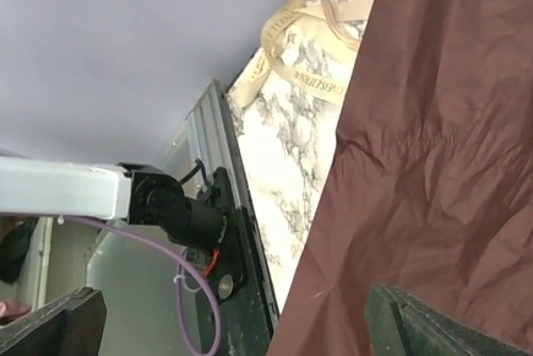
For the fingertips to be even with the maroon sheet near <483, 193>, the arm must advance 165 millimeters.
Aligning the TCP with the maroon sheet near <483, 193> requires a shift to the right.
